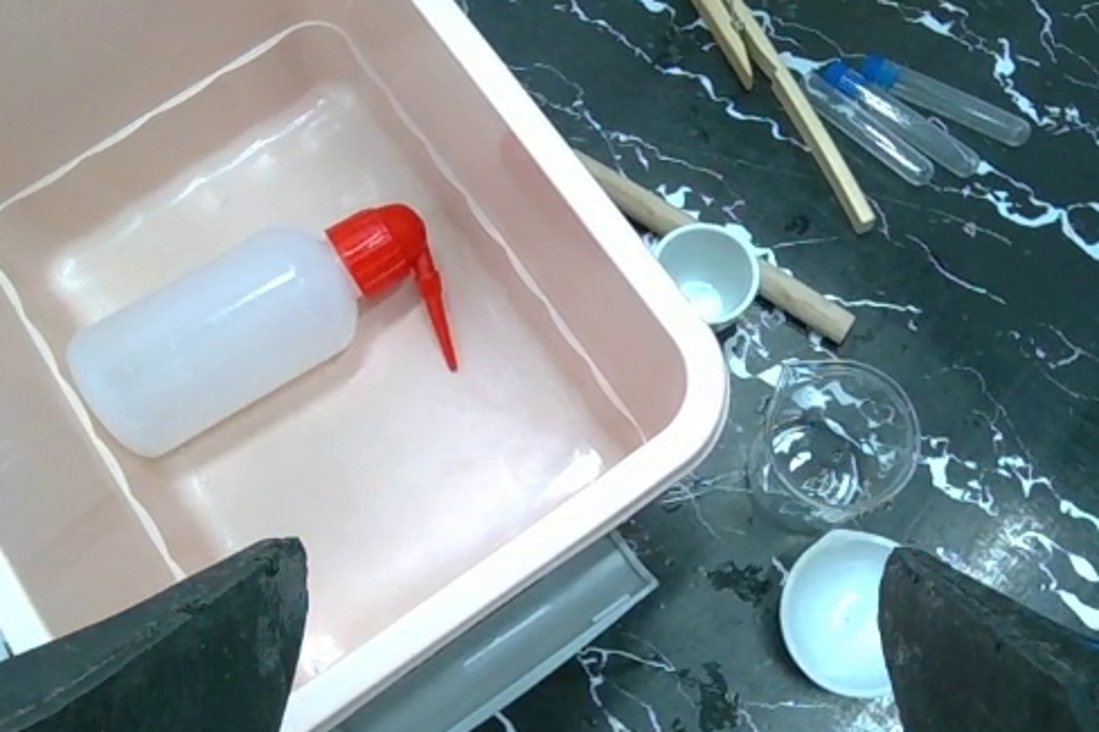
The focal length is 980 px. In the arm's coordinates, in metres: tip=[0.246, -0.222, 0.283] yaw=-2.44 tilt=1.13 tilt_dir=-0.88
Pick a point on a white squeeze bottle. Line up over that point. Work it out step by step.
White squeeze bottle: pixel (219, 336)
Going straight down, the gripper lands at: (592, 625)
Error right in the image ~ -0.148 m
Error up in the image ~ 0.119 m
Image right, in the arm's axes = (cos(yaw), sin(yaw)) = (cos(-2.44), sin(-2.44)) = (-0.764, -0.645)
Image up, in the arm's axes = (-sin(yaw), cos(yaw)) = (0.645, -0.764)
Move = error right * image right + error up * image up = -0.148 * (-0.764, -0.645) + 0.119 * (0.645, -0.764) = (0.190, 0.005) m
New position = tip + move = (0.246, -0.222) + (0.190, 0.005) = (0.436, -0.217) m
Length of the move = sqrt(0.190**2 + 0.005**2) = 0.190 m
Lined up before moving (within 0.02 m)? 0.190 >= 0.02, so no
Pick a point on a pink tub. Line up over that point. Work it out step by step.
Pink tub: pixel (620, 260)
Going straight down, the gripper lands at: (592, 625)
Error right in the image ~ 0.009 m
Error up in the image ~ 0.106 m
Image right, in the arm's axes = (cos(yaw), sin(yaw)) = (cos(-2.44), sin(-2.44)) = (-0.764, -0.645)
Image up, in the arm's axes = (-sin(yaw), cos(yaw)) = (0.645, -0.764)
Move = error right * image right + error up * image up = 0.009 * (-0.764, -0.645) + 0.106 * (0.645, -0.764) = (0.061, -0.087) m
New position = tip + move = (0.246, -0.222) + (0.061, -0.087) = (0.307, -0.309) m
Length of the move = sqrt(0.061**2 + (-0.087)**2) = 0.106 m
Lined up before moving (within 0.02 m)? 0.106 >= 0.02, so no
